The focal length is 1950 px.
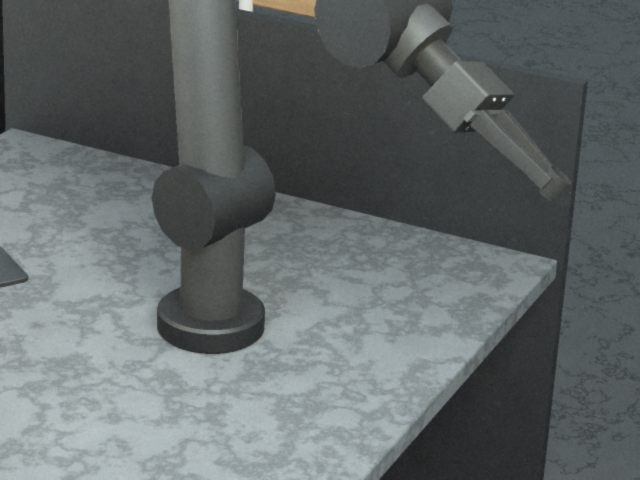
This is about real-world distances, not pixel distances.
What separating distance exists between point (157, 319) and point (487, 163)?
0.563 meters

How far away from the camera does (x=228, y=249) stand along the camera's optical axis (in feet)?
8.178

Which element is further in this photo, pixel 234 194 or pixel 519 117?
pixel 519 117

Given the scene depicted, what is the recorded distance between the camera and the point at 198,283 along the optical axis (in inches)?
98.81

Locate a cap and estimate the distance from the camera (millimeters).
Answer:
(555, 184), 2132 millimeters

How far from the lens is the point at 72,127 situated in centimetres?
311.9

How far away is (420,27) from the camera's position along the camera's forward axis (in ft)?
7.084

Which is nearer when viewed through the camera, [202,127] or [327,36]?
[327,36]

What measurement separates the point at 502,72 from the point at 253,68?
1.314 feet

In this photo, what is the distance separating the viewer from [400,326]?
8.577 ft

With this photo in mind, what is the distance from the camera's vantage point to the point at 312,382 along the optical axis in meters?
2.467

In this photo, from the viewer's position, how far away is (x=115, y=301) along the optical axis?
104.01 inches

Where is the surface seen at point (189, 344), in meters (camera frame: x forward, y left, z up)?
(2.516, 0.169, -0.135)

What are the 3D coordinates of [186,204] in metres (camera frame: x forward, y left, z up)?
(2.450, 0.168, 0.045)

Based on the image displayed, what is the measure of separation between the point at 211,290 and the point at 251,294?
10.4 cm

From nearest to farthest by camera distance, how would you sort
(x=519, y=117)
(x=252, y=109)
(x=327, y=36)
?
(x=327, y=36), (x=519, y=117), (x=252, y=109)

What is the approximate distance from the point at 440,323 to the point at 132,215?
53.6 cm

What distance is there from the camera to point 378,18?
2.144 m
